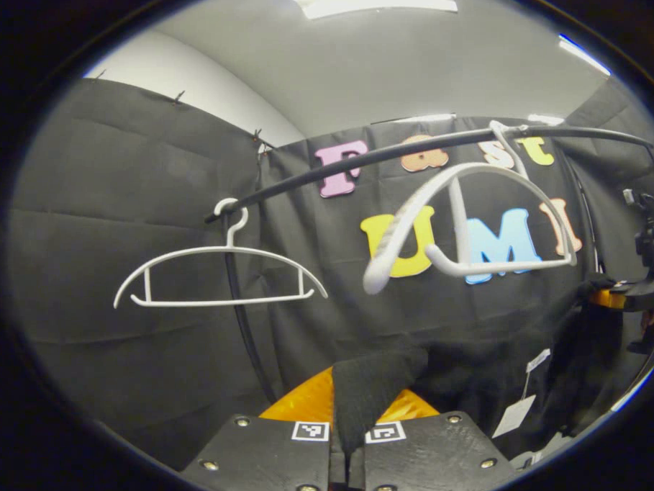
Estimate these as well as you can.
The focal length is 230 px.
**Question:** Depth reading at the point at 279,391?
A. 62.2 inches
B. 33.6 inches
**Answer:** B

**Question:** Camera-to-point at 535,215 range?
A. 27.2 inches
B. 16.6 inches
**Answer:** A

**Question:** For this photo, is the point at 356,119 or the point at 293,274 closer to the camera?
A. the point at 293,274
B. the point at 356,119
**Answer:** A

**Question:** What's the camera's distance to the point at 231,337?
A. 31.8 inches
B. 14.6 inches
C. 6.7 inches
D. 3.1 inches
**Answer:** A

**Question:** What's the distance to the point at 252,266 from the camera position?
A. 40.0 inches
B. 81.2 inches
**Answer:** A

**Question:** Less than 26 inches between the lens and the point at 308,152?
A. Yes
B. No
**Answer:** B

